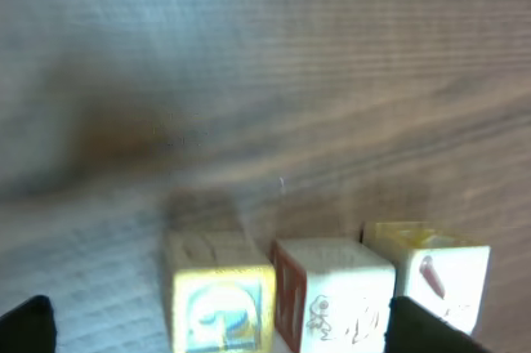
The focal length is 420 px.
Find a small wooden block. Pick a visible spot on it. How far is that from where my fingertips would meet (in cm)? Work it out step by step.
Where the fingertips would meet: at (211, 320), depth: about 9.5 cm
Small wooden block: at (223, 281), depth: about 11.8 cm
Ahead = object depth - fingertip depth = 11.8 - 9.5 = 2.3 cm
Right of the fingertips: about 0.3 cm
Down from the fingertips: about -0.3 cm
Total distance = sqrt(ahead^2 + right^2 + down^2) = sqrt(2.3^2 + 0.3^2 + (-0.3)^2) = 2.3 cm
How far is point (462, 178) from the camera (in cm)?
16.5
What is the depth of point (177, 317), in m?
0.117
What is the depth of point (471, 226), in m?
0.171
